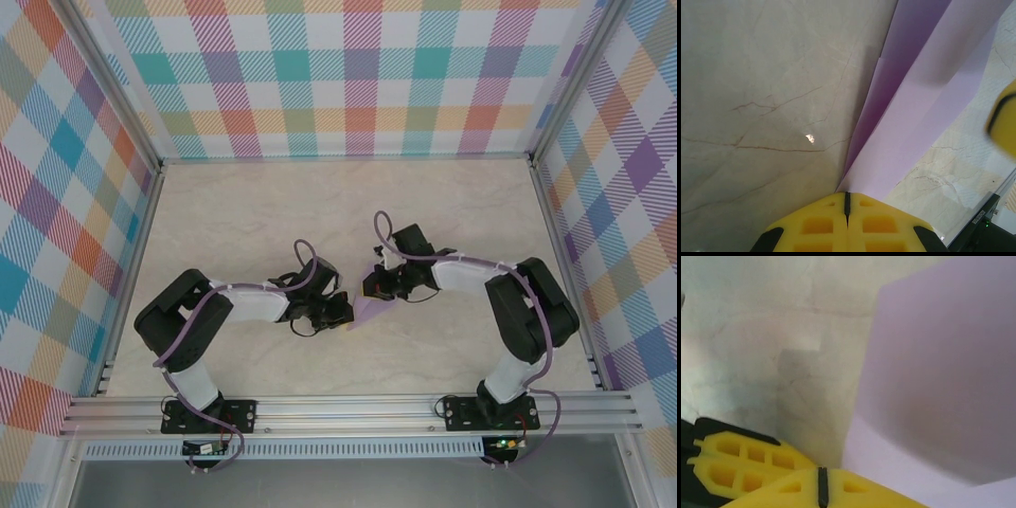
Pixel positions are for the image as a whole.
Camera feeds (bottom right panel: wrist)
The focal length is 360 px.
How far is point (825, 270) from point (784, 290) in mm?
26

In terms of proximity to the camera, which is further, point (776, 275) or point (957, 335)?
point (776, 275)

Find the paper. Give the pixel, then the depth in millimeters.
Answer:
(987, 370), 100 millimeters

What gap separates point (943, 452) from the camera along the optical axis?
0.12 m

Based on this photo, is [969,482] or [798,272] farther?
[798,272]

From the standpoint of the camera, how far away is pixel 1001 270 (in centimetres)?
9.1

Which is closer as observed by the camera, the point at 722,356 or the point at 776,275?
the point at 776,275

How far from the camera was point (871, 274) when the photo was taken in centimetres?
11.7

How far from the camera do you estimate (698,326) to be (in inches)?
8.28

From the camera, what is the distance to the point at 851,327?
0.426 feet

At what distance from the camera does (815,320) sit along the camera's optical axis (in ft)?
0.46

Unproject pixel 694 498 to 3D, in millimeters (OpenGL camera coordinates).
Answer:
(-51, -38, -117)

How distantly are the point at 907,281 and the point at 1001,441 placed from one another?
0.175ft

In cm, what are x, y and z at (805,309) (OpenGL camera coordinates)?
(-1.8, 3.0, -14.3)

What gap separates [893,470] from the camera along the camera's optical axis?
0.447ft

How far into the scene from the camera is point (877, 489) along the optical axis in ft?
0.26

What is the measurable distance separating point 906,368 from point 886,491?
5.0 cm

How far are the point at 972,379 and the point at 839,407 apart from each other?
0.06 metres
